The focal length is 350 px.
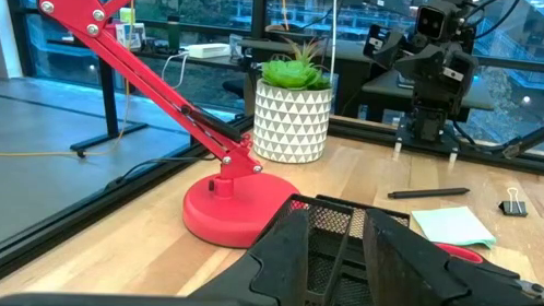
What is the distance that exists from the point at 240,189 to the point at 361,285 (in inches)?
7.96

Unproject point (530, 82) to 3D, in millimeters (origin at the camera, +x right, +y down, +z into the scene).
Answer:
(1863, -510, 2435)

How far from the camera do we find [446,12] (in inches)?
20.68

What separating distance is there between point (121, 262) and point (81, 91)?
4.617 meters

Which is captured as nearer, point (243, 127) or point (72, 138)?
point (243, 127)

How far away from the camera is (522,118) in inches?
99.22

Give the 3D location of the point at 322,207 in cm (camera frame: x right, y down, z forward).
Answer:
(4.1, 4.3, 27.9)

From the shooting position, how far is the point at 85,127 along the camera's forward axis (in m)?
3.280

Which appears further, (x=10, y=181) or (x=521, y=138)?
(x=10, y=181)

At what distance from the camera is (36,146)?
281.1 centimetres

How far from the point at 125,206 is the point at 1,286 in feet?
0.501

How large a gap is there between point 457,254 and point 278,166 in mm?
304

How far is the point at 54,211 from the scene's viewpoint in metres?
1.980

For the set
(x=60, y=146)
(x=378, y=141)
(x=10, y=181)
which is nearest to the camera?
(x=378, y=141)

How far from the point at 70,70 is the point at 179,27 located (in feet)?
8.320

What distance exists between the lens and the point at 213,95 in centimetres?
346.7

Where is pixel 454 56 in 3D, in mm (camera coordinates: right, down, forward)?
(271, -143, 510)

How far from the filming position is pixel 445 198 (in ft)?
1.708

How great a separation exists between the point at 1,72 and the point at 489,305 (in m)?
5.184

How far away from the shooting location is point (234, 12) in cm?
327.0

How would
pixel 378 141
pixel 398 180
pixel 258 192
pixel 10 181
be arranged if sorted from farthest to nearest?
pixel 10 181
pixel 378 141
pixel 398 180
pixel 258 192

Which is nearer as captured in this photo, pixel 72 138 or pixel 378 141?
pixel 378 141

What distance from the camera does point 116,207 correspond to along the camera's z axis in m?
0.438
